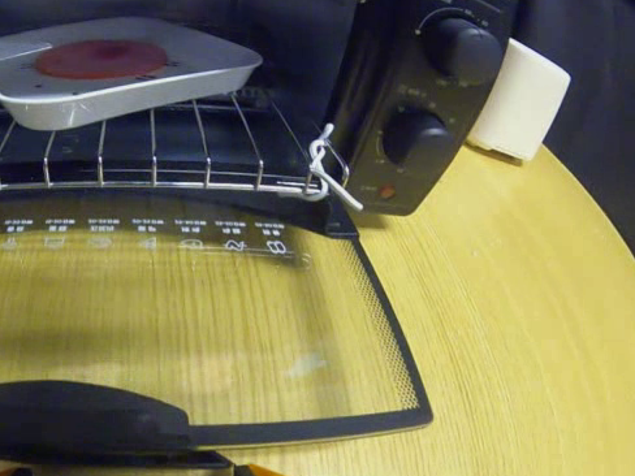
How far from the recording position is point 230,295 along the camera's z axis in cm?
21.4

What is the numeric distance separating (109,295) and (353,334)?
129 mm

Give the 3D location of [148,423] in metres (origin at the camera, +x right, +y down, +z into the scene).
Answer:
(-0.065, 0.088, 0.149)

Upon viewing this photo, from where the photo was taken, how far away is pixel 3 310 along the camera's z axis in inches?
6.35

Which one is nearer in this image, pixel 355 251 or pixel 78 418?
pixel 78 418

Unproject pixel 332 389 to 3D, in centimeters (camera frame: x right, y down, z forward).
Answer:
(1.1, 8.1, 19.5)

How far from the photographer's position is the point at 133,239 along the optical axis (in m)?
0.219

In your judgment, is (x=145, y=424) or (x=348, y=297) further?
(x=348, y=297)

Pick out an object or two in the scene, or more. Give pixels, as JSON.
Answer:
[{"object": "white tray", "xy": [72, 100]}, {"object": "wire rack", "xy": [86, 159]}, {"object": "toaster oven", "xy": [411, 14]}]

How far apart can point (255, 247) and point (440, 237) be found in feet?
0.481

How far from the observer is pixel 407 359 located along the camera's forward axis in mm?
222

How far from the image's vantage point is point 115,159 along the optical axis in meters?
0.209

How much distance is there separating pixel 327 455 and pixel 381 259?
14.2 cm

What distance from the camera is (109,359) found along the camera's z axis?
6.50 inches

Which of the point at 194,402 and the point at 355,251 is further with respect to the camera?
the point at 355,251

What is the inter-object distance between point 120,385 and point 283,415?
0.075 metres

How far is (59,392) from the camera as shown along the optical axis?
0.143 m

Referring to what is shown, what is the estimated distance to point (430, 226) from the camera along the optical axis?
316mm
